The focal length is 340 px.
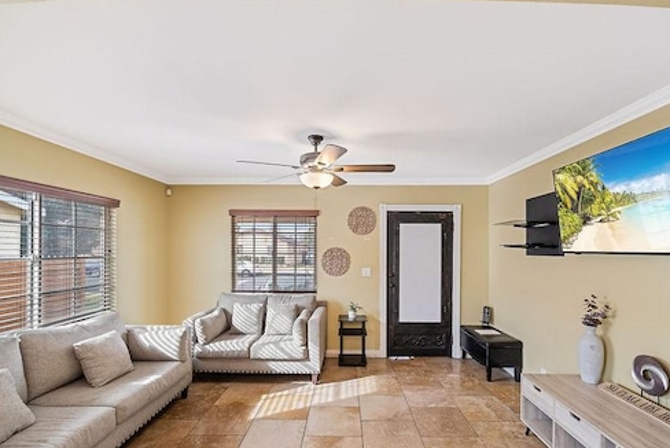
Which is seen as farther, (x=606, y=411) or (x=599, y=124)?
(x=599, y=124)

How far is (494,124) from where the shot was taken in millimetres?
2790

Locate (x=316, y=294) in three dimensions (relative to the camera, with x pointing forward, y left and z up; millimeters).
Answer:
(4878, 258, -1028)

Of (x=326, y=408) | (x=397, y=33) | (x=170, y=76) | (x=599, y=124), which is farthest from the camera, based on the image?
(x=326, y=408)

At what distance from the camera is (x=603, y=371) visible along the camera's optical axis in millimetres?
2565

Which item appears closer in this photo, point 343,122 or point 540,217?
point 343,122

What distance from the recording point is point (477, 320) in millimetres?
4804

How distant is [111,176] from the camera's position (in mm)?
3934

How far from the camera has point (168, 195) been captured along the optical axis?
5.06 m

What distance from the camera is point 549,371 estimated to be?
10.7ft

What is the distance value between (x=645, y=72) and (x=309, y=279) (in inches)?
159

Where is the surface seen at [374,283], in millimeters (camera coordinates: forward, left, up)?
(4880, -574, -872)

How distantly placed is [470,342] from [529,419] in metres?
1.68

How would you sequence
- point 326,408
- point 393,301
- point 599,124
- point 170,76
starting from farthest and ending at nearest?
1. point 393,301
2. point 326,408
3. point 599,124
4. point 170,76

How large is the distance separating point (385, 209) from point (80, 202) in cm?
357

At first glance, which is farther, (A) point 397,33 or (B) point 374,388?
(B) point 374,388

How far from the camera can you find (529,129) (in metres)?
2.90

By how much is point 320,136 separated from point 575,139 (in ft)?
7.35

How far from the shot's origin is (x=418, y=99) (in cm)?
232

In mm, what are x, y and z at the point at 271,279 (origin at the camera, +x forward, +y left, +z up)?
(4964, 921, -821)

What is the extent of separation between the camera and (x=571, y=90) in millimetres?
2147

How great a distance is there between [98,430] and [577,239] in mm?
3670

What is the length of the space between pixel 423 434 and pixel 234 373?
2.26 metres
